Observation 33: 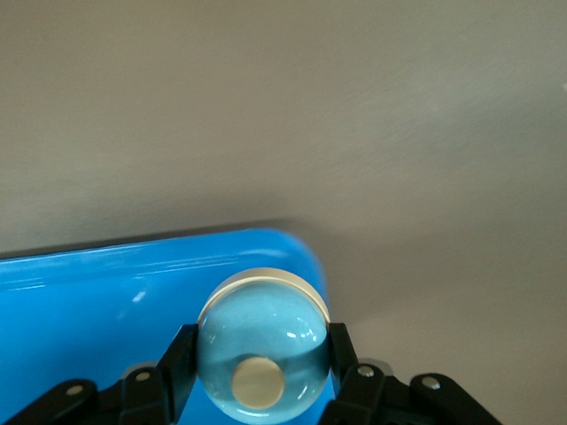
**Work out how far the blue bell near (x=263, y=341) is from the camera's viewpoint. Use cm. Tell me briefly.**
I'd estimate 13.0 centimetres.

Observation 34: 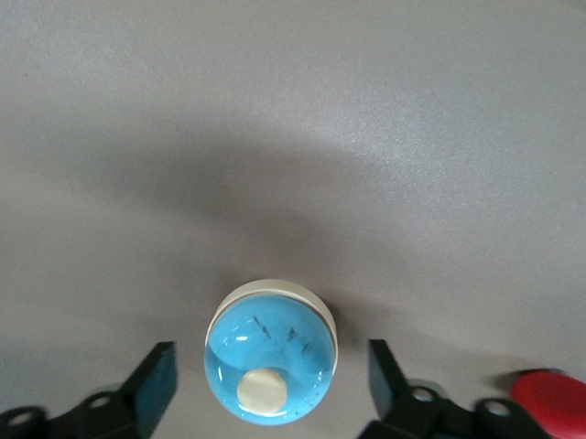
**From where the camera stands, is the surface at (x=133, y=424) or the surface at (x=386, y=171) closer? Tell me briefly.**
The surface at (x=133, y=424), it seems.

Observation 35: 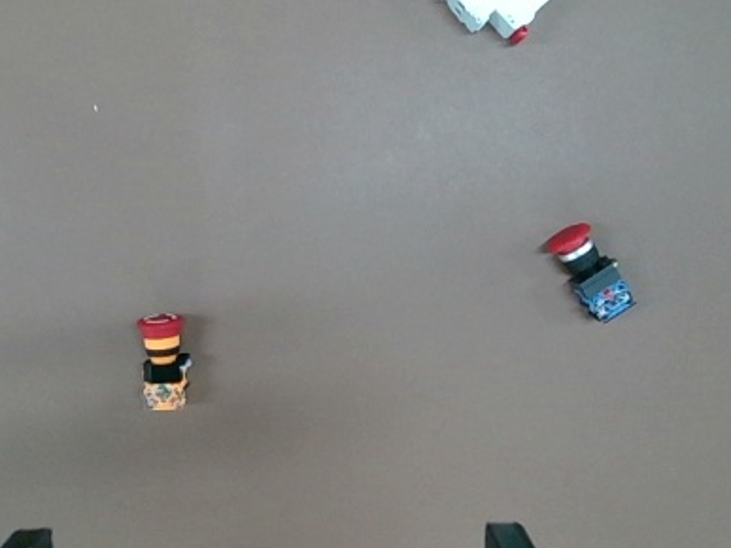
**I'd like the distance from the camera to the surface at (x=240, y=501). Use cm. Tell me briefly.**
It's 63.8 centimetres away.

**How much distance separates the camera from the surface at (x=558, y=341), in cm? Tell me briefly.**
It's 63.3 centimetres away.

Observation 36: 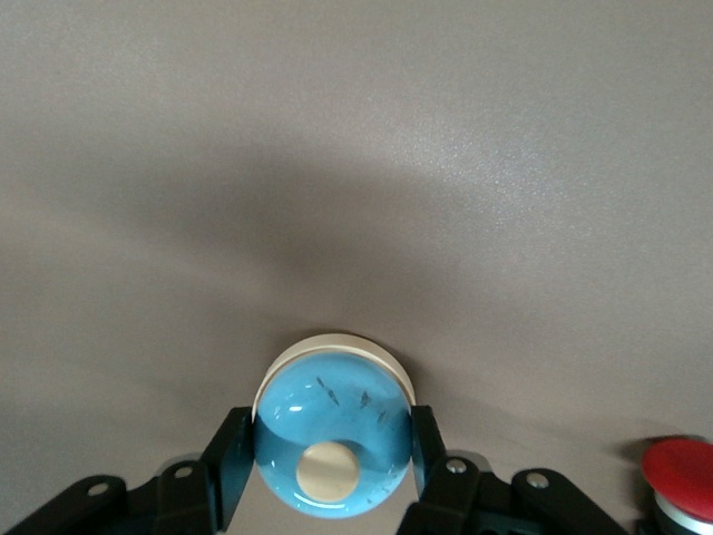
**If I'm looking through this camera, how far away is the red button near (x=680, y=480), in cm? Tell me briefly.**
Looks like 15.3 centimetres.

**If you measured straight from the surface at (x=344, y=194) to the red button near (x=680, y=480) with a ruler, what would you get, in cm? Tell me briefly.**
Around 15.9 centimetres, point to point.

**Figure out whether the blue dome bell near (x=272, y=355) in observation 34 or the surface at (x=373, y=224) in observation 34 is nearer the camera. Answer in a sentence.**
The blue dome bell near (x=272, y=355) in observation 34 is the nearer one.

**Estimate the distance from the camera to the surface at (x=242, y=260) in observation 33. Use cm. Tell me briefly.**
Maybe 21.1 centimetres.

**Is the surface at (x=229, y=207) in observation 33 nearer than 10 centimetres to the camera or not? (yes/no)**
no

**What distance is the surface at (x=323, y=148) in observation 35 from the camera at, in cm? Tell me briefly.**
Somewhere near 61.1 centimetres.

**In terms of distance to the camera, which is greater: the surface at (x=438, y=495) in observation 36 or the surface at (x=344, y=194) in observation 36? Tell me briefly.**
The surface at (x=344, y=194) in observation 36 is farther.

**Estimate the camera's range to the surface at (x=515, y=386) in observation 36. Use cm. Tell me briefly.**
Looks like 17.2 centimetres.

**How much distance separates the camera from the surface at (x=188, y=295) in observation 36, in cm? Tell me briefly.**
17.3 centimetres or so.

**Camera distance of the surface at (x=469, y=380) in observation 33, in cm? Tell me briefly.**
Maybe 24.2 centimetres.

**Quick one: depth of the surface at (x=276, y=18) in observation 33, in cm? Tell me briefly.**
21.2 centimetres, roughly.

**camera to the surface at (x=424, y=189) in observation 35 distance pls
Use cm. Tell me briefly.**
That's 61.7 centimetres.

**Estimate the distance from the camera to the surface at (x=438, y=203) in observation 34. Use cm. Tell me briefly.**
Somewhere near 16.0 centimetres.

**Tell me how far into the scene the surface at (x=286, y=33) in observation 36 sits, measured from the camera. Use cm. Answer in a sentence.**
The camera is 15.3 centimetres from the surface at (x=286, y=33) in observation 36.

